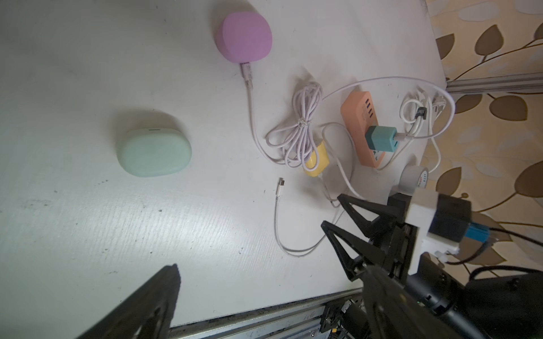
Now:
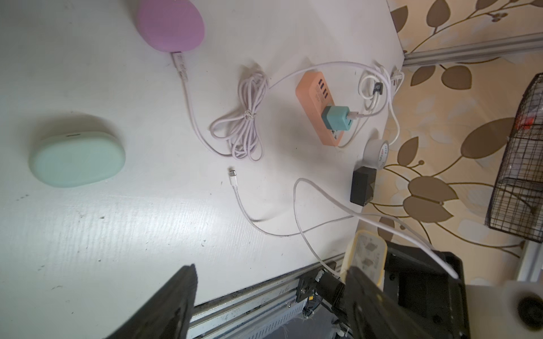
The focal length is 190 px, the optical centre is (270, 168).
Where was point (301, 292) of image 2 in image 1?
[325, 321]
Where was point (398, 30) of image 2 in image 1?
[442, 57]
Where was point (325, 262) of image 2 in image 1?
[351, 292]
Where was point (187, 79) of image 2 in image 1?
[252, 88]
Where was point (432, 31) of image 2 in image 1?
[481, 59]
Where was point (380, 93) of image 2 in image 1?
[424, 118]
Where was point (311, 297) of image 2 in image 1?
[335, 330]
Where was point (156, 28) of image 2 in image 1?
[233, 41]
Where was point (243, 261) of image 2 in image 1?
[274, 276]
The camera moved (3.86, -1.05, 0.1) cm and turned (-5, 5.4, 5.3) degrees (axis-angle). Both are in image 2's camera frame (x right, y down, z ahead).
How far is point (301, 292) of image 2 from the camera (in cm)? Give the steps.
Match in image 1: (325, 321)
Lens distortion: small, but non-square pixels can throw off triangulation
Depth by eye ≈ 49.2 cm
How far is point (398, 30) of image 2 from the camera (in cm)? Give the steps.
Match in image 1: (442, 57)
Lens distortion: small, but non-square pixels can throw off triangulation
Depth by eye ≈ 62.8 cm
